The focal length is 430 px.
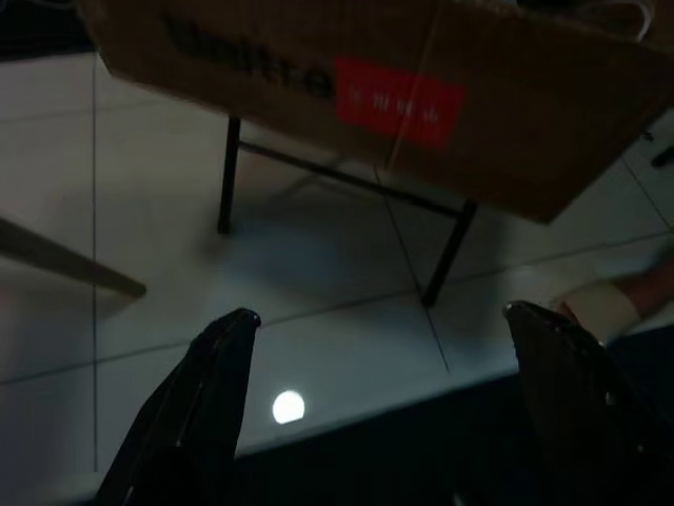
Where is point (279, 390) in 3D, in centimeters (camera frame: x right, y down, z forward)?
(-10.4, 22.6, 71.3)

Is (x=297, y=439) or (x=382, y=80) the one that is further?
(x=297, y=439)

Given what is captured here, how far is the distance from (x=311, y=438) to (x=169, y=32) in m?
0.581

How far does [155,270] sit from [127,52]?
455mm

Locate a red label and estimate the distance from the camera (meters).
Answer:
(398, 102), 0.349 meters

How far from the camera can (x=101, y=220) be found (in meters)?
0.826

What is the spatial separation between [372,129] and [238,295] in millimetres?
493

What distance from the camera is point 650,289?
793mm

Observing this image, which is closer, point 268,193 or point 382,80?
point 382,80

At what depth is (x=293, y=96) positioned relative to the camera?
1.268 ft

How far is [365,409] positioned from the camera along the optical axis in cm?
71.0

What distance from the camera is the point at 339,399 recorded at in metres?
0.715

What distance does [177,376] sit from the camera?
79 millimetres

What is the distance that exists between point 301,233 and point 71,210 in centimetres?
45.1

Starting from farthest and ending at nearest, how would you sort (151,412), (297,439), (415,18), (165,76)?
1. (297,439)
2. (165,76)
3. (415,18)
4. (151,412)

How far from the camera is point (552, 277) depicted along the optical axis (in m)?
0.853

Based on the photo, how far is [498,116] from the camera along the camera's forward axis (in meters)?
0.326

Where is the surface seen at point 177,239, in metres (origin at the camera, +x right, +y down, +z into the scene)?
(-0.315, -0.028, 0.820)
